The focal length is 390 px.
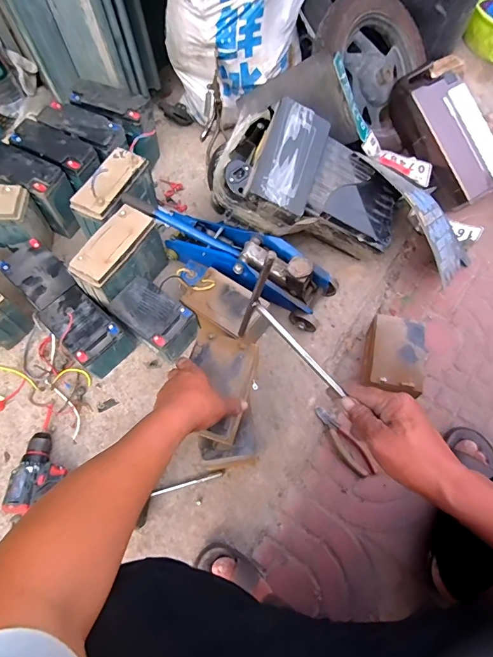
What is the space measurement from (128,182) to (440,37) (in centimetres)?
95.1

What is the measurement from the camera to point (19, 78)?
1085 mm

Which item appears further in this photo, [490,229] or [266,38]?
[490,229]

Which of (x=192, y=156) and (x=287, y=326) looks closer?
(x=287, y=326)

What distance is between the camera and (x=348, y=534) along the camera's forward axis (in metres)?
0.710

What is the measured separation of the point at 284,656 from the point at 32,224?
2.809ft

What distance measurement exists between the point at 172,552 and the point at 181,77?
1109mm

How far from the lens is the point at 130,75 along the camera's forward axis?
0.996 metres

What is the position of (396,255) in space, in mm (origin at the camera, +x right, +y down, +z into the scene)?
(366, -178, 953)

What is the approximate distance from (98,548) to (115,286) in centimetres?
55.4

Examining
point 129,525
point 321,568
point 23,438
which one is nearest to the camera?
point 129,525

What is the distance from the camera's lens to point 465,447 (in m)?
0.720

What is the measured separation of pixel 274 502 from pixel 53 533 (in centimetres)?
53.3

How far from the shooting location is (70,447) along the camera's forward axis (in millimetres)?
742

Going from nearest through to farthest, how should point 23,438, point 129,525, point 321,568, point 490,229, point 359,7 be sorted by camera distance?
point 129,525, point 321,568, point 23,438, point 359,7, point 490,229

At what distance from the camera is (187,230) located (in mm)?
795

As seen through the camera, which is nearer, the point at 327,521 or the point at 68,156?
the point at 327,521

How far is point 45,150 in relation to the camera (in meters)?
0.830

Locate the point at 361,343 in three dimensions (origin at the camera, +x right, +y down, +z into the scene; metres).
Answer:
(0.256, 0.033, 0.865)

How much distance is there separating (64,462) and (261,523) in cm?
38.3

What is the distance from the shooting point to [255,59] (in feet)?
2.957

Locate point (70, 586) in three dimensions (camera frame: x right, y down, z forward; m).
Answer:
(-0.111, 0.163, 0.246)

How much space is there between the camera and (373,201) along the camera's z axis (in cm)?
81.7
